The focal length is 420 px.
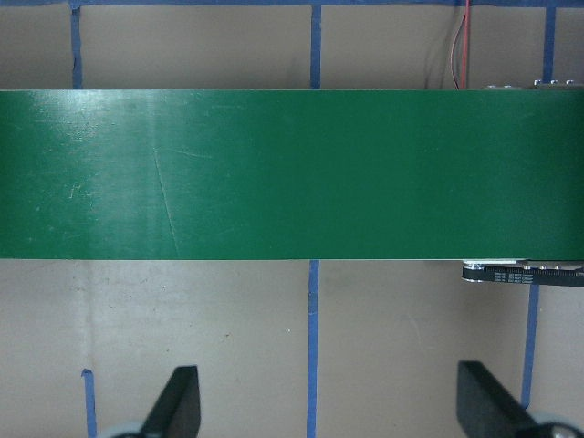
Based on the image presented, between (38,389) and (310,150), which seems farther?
(38,389)

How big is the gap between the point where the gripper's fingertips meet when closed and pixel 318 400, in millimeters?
344

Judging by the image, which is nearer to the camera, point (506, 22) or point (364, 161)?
point (364, 161)

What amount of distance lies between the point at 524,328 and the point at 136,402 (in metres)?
0.436

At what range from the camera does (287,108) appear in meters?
0.364

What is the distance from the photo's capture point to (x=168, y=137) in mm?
368

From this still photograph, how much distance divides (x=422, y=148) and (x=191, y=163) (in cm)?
20.1

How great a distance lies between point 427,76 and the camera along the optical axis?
16.97 inches

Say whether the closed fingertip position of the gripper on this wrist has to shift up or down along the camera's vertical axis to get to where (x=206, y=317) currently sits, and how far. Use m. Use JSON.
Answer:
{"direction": "down", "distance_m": 0.049}

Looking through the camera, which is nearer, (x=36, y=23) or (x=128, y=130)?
(x=128, y=130)

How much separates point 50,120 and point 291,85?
224 millimetres

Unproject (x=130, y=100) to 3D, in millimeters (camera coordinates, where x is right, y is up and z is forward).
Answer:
(-140, 102, 364)

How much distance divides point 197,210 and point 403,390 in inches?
11.88

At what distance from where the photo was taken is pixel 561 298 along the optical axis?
0.459 m

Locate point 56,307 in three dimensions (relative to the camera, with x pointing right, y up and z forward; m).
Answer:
(-0.257, -0.096, 0.458)

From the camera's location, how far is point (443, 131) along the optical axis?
0.366 metres

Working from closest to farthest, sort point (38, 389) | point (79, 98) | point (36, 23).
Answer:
point (79, 98) < point (36, 23) < point (38, 389)

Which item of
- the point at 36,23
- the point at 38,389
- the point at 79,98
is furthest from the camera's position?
the point at 38,389

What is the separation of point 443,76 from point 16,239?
1.425 ft

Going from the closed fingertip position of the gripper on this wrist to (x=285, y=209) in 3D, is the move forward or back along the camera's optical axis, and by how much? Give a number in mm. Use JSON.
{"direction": "forward", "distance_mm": 214}

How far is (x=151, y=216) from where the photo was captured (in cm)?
37.6

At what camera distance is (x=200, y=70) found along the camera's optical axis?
430mm

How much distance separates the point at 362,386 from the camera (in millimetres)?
470

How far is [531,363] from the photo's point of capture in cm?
46.8

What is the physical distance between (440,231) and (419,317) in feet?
0.422

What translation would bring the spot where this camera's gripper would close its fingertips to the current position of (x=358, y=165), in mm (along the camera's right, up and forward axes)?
(44, 104, 210)

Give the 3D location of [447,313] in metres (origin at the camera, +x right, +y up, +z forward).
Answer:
(0.167, -0.103, 0.461)
